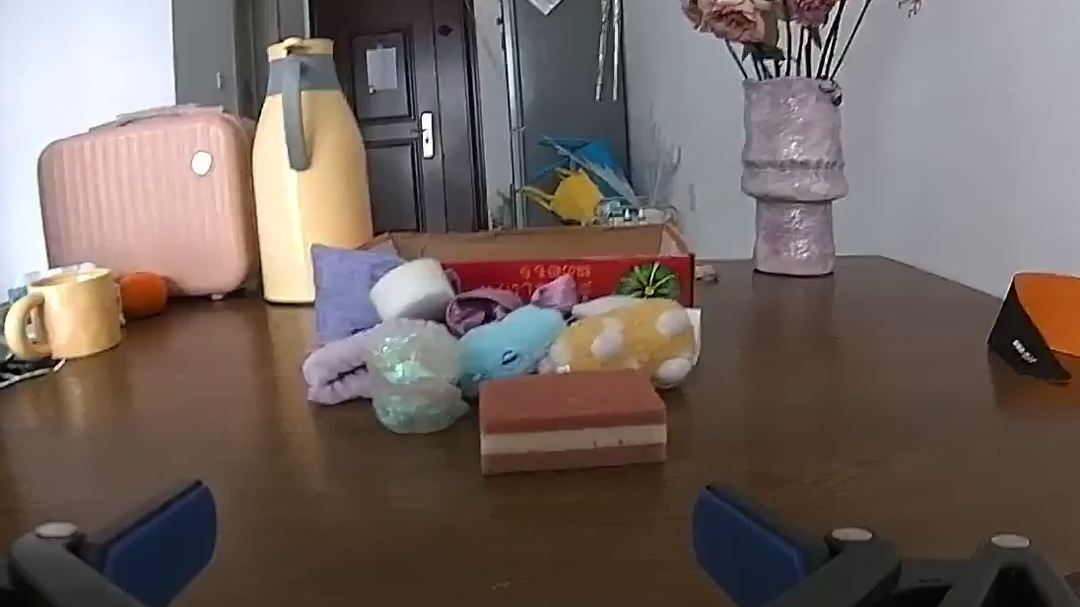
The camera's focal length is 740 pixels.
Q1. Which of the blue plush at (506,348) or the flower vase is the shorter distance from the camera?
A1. the blue plush

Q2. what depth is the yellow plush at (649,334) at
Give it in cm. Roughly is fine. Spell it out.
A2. forty-seven centimetres

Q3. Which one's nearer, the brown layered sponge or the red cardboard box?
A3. the brown layered sponge

